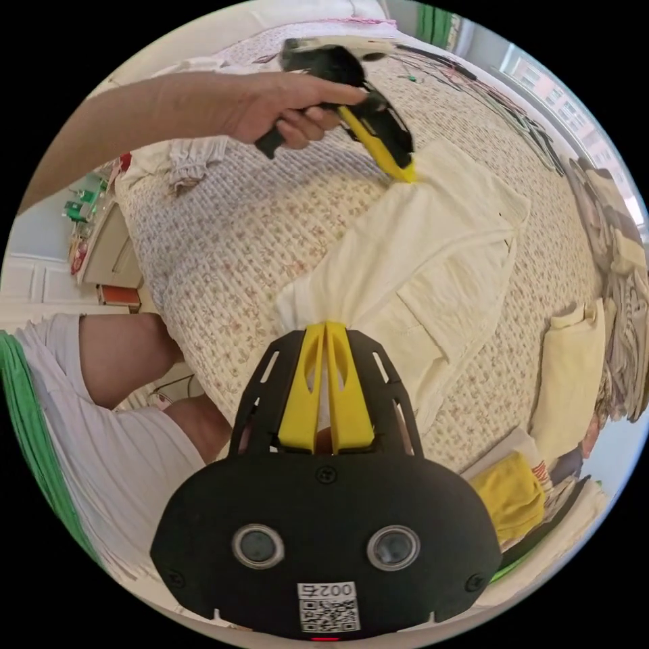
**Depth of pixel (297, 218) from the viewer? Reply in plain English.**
Close to 22.3 centimeters.

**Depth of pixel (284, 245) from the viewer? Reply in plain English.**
Close to 22.6 centimeters.

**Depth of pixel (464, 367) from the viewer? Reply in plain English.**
Close to 19.7 centimeters.

